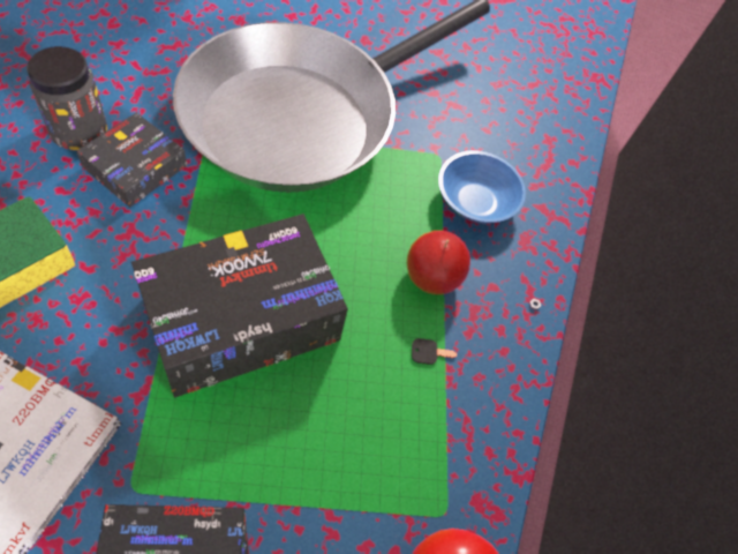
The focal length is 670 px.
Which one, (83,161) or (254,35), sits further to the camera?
(254,35)

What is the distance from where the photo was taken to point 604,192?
6.646ft

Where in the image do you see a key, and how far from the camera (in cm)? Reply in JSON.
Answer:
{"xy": [428, 351], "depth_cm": 64.1}

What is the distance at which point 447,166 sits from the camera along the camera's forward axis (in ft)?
2.406

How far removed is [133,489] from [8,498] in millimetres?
93

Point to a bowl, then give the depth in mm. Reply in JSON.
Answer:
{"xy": [482, 187], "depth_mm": 753}

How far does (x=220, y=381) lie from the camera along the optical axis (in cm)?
59.8

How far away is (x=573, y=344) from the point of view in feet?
5.718

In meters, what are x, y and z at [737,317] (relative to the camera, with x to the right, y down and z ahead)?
(0.547, 0.061, 1.000)

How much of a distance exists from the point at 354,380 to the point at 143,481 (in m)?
0.201

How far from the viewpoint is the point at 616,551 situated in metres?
1.102

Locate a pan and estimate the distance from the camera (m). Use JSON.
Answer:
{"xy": [294, 99], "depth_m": 0.781}

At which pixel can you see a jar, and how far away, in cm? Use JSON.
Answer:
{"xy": [66, 96], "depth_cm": 64.2}

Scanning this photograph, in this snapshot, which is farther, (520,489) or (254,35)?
(254,35)

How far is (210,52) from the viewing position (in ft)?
2.481

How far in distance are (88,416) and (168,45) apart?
0.468 metres

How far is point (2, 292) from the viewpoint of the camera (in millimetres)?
593

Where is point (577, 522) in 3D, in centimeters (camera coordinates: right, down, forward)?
(40.7, 48.0, 131.3)

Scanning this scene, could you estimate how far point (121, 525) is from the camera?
348 mm

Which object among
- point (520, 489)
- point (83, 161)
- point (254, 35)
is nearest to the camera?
point (520, 489)

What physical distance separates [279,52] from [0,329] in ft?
1.438
